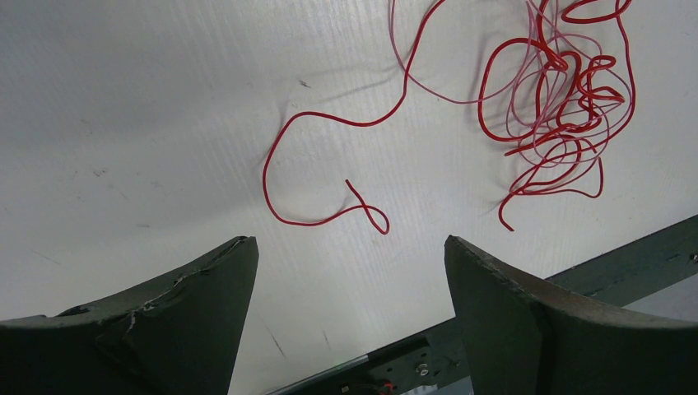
### Please tell me the depth of the spot at pixel x=168, y=309 as seen from the camera.
The depth is 7.9 centimetres.

### How far does the camera sit from the spot at pixel x=676, y=188?
Approximately 37.0 centimetres.

### Check which of the spot at pixel x=146, y=315 and the spot at pixel x=614, y=228 is farther from the camera.
The spot at pixel x=614, y=228 lies farther out.

### Camera distance of the spot at pixel x=138, y=155?
Approximately 19.7 centimetres.

### What's the distance from my viewpoint to the spot at pixel x=466, y=210?
About 29.3 centimetres from the camera.

### Please tell me the depth of the spot at pixel x=365, y=253 as seen from the camera.
Its depth is about 28.5 centimetres.

